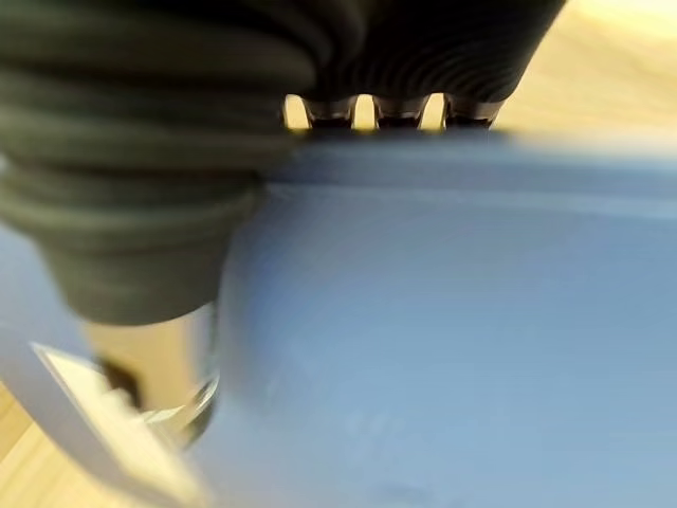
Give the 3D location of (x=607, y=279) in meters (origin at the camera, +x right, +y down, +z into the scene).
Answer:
(0.061, 0.002, 0.071)

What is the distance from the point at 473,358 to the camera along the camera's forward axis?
85mm

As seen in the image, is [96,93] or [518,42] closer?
[96,93]

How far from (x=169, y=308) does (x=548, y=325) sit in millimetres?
85

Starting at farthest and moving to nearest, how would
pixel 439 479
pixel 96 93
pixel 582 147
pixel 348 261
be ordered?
pixel 439 479, pixel 348 261, pixel 582 147, pixel 96 93

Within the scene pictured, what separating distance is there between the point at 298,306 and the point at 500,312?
2.04 inches

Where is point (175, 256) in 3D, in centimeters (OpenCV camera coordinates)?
(-2.8, -0.3, 6.4)

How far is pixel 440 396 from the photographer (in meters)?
0.09

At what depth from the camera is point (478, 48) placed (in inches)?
2.40

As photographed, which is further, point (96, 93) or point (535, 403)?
point (535, 403)

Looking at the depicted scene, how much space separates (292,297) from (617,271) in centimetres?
7.5

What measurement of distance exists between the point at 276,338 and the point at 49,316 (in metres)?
0.12

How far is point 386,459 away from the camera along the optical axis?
0.374ft

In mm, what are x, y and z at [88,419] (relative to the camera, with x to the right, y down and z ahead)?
(-131, 84, 189)

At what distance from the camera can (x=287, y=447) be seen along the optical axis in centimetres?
13.3

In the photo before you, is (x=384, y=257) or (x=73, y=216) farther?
(x=384, y=257)

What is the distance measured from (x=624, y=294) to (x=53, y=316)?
20.3cm

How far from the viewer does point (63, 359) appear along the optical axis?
0.546 ft

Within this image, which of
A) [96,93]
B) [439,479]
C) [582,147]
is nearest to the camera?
[96,93]

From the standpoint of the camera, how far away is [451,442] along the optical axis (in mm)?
95

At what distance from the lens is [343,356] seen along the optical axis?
97mm

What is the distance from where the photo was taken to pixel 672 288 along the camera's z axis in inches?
2.78

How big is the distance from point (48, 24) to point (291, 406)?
11.2cm
